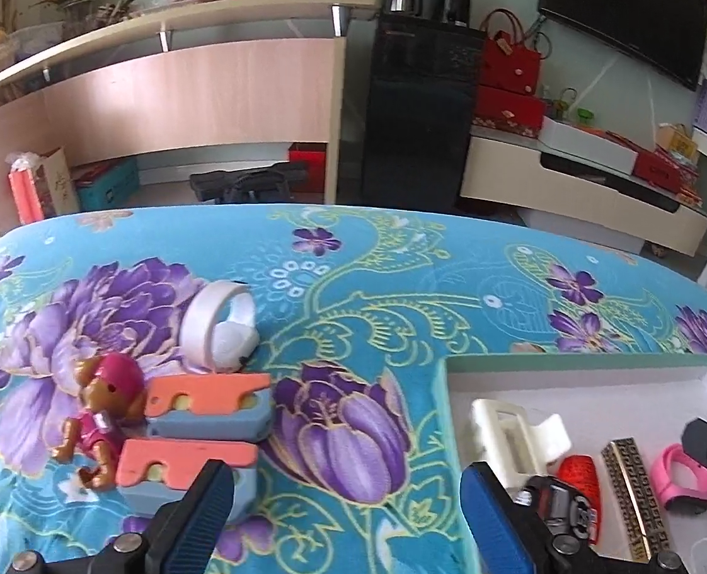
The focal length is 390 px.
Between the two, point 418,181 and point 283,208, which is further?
point 418,181

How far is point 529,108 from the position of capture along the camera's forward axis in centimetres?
126.4

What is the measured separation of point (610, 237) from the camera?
141.8 centimetres

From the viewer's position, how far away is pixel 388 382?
0.233 m

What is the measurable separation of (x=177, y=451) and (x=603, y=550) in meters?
0.232

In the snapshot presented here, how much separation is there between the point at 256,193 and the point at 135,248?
74.6 cm

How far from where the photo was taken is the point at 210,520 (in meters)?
0.078

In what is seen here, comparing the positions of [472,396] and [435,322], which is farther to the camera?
[435,322]

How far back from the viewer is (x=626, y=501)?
15.4cm

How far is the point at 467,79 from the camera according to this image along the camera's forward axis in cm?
104.0

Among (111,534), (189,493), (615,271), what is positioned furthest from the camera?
(615,271)

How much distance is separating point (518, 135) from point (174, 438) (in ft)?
4.924

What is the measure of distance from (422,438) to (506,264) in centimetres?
20.7

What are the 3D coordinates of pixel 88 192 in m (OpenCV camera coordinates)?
(-0.997, -0.416, 1.208)

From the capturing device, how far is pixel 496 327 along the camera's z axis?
0.277 meters

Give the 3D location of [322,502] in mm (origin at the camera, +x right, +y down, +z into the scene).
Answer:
(-15, 104, 167)

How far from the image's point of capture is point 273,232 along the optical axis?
0.354 m

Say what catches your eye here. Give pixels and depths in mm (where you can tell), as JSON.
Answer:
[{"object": "black toy car", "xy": [557, 504], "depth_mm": 126}, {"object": "white ring-shaped gadget", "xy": [220, 334]}, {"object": "white tray", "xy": [576, 365], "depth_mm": 224}, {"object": "red tube", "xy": [580, 479]}, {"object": "small doll", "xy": [104, 416], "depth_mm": 162}]
